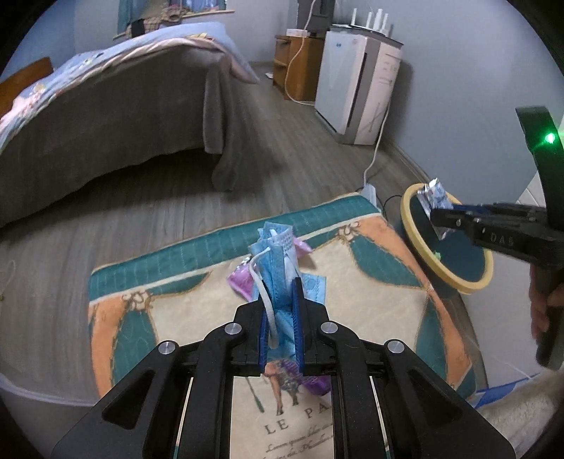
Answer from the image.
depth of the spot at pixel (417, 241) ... 298 millimeters
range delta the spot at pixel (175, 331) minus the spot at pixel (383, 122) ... -664 millimeters
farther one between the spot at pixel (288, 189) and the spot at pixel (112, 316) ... The spot at pixel (288, 189)
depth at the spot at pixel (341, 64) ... 758 millimeters
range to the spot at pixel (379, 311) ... 260 millimeters
